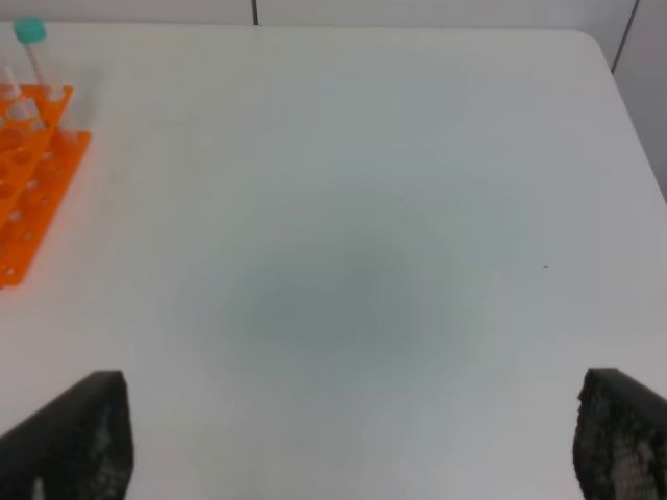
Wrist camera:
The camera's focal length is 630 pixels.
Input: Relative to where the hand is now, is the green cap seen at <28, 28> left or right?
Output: left
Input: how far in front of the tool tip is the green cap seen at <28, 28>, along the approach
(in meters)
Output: 0.385 m
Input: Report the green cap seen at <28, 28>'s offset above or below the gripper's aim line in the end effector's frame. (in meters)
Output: up by 0.044 m
